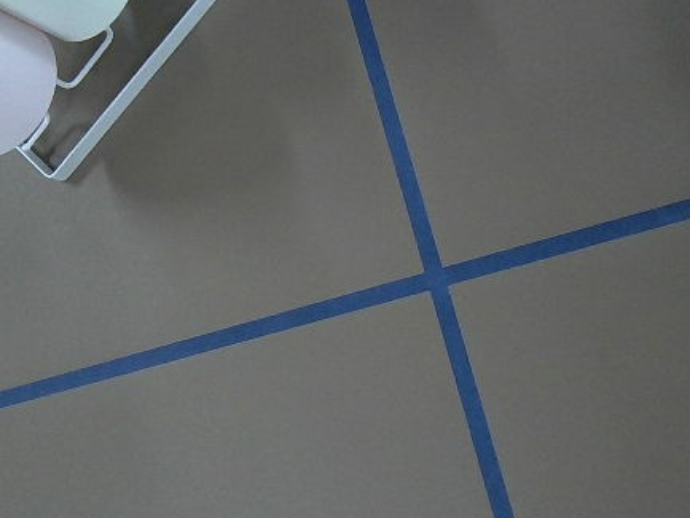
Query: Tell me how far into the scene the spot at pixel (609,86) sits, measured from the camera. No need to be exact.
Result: The camera is 38 cm from the spot at pixel (609,86).
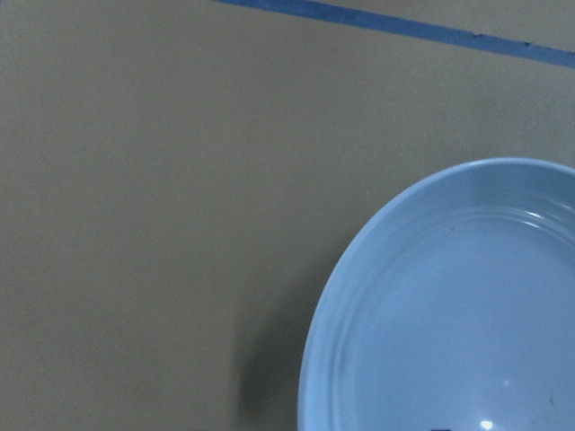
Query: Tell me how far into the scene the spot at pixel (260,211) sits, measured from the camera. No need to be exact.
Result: The camera is 18 cm from the spot at pixel (260,211).
